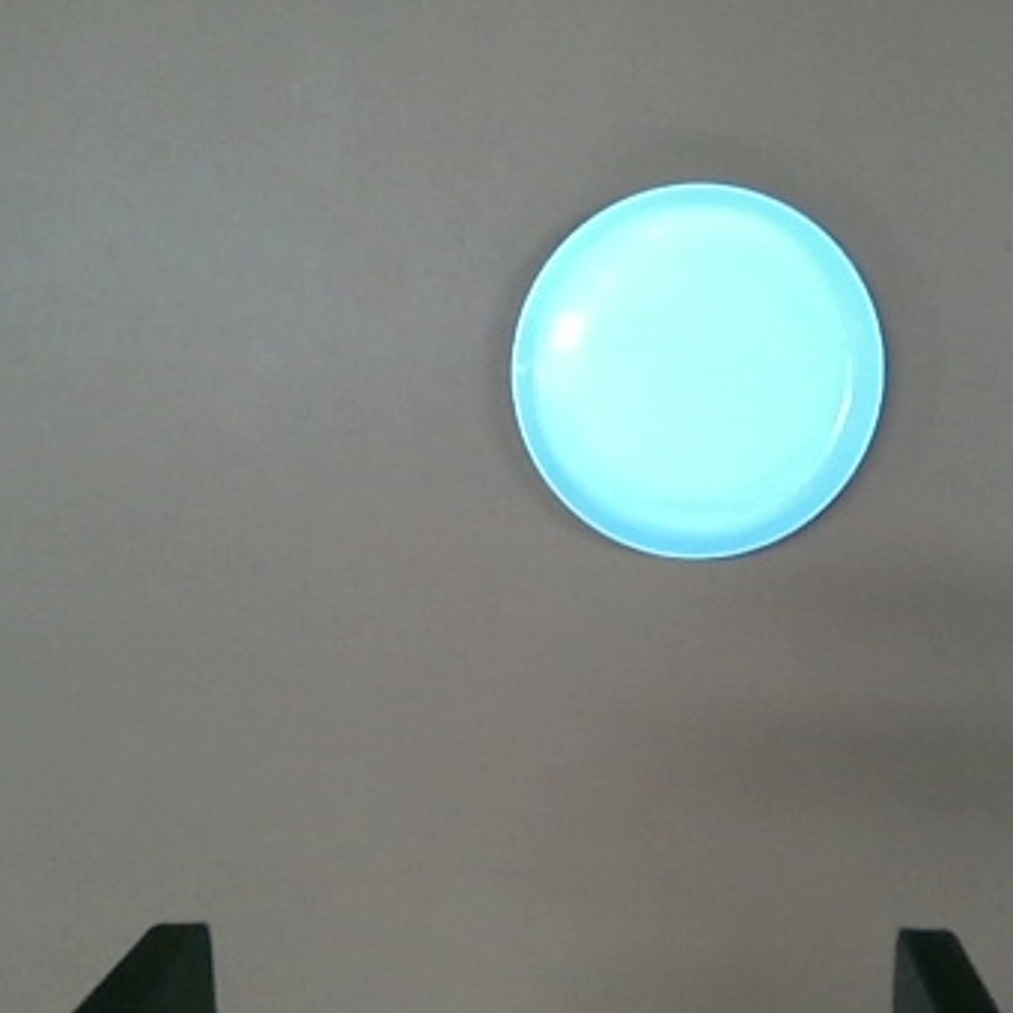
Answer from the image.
The blue plate at x=698, y=335 measures nineteen centimetres across.
